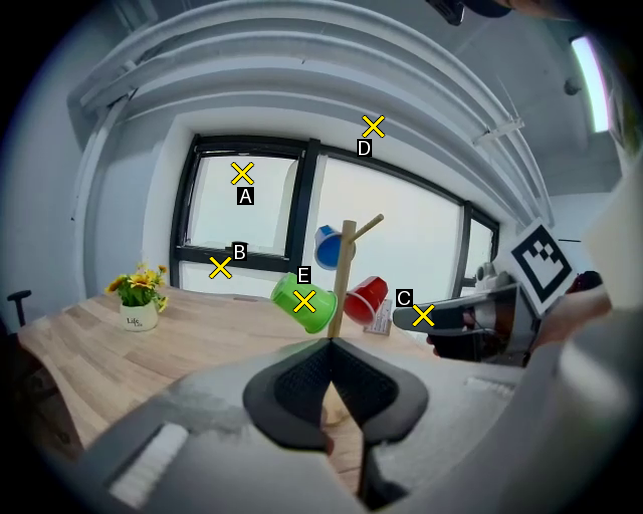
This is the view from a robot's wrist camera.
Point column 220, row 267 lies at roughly 94.2 centimetres from the camera.
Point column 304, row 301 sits 19.6 centimetres from the camera.
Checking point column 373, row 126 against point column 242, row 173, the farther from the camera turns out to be point column 242, row 173.
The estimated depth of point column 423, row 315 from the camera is 13.3 centimetres.
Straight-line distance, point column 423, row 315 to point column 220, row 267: 116.2 centimetres.
